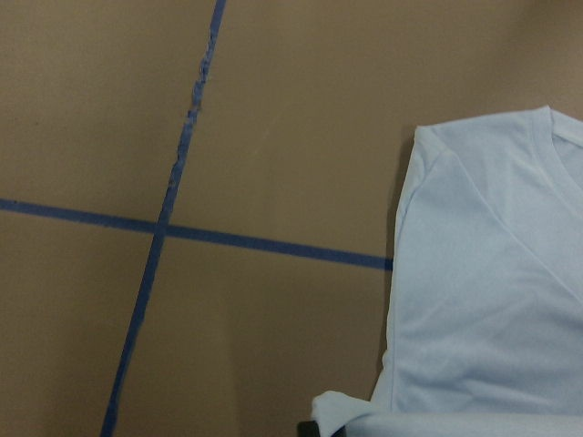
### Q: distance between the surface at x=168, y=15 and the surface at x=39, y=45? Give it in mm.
Between the surface at x=168, y=15 and the surface at x=39, y=45, the distance is 132 mm.

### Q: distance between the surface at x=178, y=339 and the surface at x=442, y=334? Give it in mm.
Between the surface at x=178, y=339 and the surface at x=442, y=334, the distance is 202 mm.

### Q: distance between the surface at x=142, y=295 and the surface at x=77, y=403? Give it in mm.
Between the surface at x=142, y=295 and the surface at x=77, y=403, the distance is 91 mm.

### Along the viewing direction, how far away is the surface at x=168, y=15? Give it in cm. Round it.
In camera coordinates, the surface at x=168, y=15 has a depth of 43 cm.

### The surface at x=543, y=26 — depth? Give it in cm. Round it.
The depth of the surface at x=543, y=26 is 41 cm.

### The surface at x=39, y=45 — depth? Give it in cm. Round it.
The surface at x=39, y=45 is at a depth of 42 cm.

